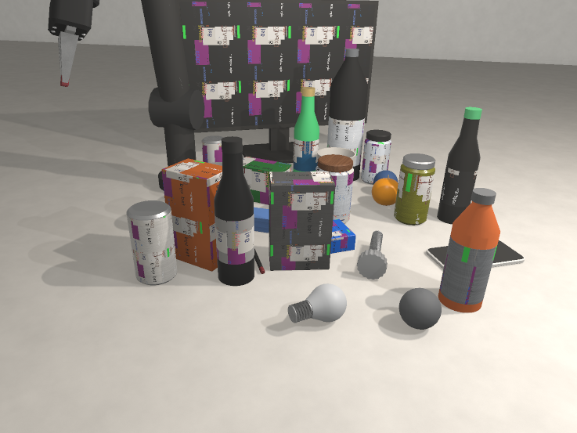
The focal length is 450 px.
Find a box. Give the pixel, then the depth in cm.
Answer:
(193,210), 72.0 cm

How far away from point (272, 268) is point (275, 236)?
6.1 cm

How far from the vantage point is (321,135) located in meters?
1.525

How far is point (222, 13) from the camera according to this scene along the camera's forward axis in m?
1.127

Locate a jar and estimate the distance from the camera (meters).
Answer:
(375, 154), 1.091 meters

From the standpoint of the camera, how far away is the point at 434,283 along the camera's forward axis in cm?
73.8

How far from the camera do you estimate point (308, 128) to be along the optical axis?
104.5 centimetres

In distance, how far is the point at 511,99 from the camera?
2159 mm

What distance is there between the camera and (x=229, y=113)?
123.7 centimetres

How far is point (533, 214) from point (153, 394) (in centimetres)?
85.9

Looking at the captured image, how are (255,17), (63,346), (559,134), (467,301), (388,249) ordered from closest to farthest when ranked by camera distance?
(63,346) → (467,301) → (388,249) → (255,17) → (559,134)

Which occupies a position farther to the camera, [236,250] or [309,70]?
[309,70]

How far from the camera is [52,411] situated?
1.616 feet

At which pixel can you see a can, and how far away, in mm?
(152, 242), 678 mm

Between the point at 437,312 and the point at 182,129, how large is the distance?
0.673m

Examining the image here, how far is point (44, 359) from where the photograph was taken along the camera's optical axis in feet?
1.845

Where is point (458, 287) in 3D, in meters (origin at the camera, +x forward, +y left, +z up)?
(0.658, -0.246, -0.103)

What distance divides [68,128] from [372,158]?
1.077 m

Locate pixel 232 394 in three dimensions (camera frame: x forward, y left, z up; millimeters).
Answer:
(521, 65, -206)

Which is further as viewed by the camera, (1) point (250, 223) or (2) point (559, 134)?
(2) point (559, 134)
